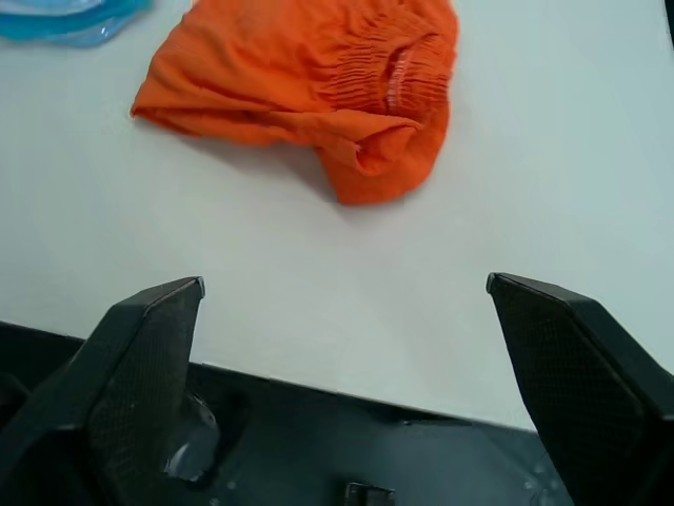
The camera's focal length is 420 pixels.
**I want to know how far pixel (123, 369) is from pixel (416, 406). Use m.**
0.175 metres

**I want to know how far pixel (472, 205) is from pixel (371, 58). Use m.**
0.109 metres

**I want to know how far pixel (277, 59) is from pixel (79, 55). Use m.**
0.159 metres

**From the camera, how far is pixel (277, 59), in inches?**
9.8 inches

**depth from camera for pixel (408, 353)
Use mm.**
221 millimetres

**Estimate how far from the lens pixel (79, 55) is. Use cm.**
29.8 centimetres

